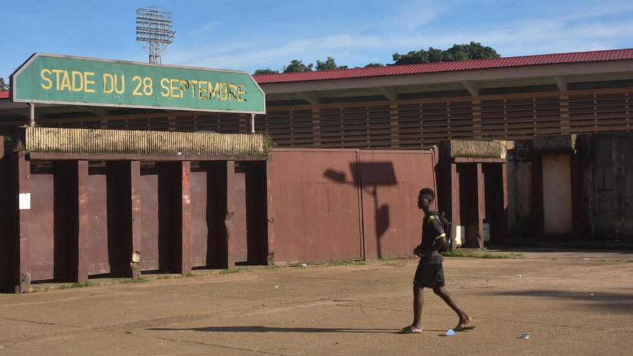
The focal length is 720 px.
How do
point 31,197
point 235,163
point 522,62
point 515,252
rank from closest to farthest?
point 31,197, point 235,163, point 515,252, point 522,62

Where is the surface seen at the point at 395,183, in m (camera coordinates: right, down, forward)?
(1.96, 0.14, 17.88)

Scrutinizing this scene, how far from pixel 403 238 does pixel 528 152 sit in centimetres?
623

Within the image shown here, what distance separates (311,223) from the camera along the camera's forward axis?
1639 centimetres

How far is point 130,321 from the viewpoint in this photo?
30.9 ft

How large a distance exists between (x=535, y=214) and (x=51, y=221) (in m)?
14.3

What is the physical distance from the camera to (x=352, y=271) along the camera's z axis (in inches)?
592

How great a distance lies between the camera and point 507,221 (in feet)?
70.0

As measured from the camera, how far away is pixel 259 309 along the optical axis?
10.2 m

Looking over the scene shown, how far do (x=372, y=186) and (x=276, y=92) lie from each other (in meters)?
9.80

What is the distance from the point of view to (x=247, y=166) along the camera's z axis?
1587 centimetres

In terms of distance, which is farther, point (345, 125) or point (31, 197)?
point (345, 125)

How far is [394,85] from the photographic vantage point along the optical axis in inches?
1005

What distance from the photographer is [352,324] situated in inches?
348

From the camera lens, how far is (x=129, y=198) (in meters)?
13.6

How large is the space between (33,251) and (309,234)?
6.03 meters

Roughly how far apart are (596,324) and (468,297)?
2.64 m

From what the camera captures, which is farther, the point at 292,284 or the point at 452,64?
the point at 452,64

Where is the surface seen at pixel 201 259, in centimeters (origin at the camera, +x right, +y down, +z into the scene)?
(-239, 169, 1501)

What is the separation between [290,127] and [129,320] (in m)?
18.4

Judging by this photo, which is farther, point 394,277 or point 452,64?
point 452,64

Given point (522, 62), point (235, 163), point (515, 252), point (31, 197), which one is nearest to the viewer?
point (31, 197)

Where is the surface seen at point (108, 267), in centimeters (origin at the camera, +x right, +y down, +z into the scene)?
(-396, 170, 1374)
